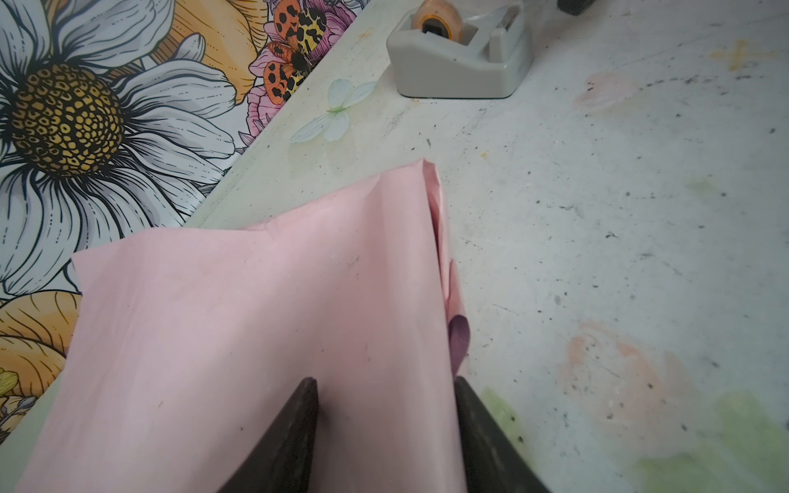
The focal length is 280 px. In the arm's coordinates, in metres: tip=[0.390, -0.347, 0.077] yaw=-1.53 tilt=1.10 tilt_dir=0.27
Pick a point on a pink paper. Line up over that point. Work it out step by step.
Pink paper: at (324, 293)
Going straight down, the gripper lands at: (382, 397)
Gap right in the picture ≈ -0.022 m
Gap up in the picture ≈ 0.036 m
Picture right, in the arm's axes = (cos(yaw), sin(yaw)) = (cos(-1.53), sin(-1.53)) = (0.041, -0.999)
Picture up, in the arm's axes = (-sin(yaw), cos(yaw)) = (0.999, 0.041)
Move = gap right * picture right + gap up * picture up = -0.022 * (0.041, -0.999) + 0.036 * (0.999, 0.041) = (0.035, 0.023) m
Target = tip + move = (0.390, -0.347) + (0.035, 0.023) = (0.425, -0.324) m
Length of the move = sqrt(0.035^2 + 0.023^2) = 0.042 m
Lined up before the move (within 0.02 m)? 0.042 >= 0.02, so no
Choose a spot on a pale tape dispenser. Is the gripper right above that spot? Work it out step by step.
Pale tape dispenser: at (458, 55)
Going straight down, the gripper lands at: (382, 397)
Gap right in the picture ≈ 0.055 m
Gap up in the picture ≈ 0.226 m
Picture right, in the arm's axes = (cos(yaw), sin(yaw)) = (cos(-1.53), sin(-1.53)) = (0.041, -0.999)
Picture up, in the arm's axes = (-sin(yaw), cos(yaw)) = (0.999, 0.041)
Move = gap right * picture right + gap up * picture up = 0.055 * (0.041, -0.999) + 0.226 * (0.999, 0.041) = (0.228, -0.046) m
Target = tip + move = (0.390, -0.347) + (0.228, -0.046) = (0.618, -0.393) m
Length of the move = sqrt(0.228^2 + (-0.046)^2) = 0.233 m
Lined up (within 0.02 m)? 0.233 >= 0.02, so no
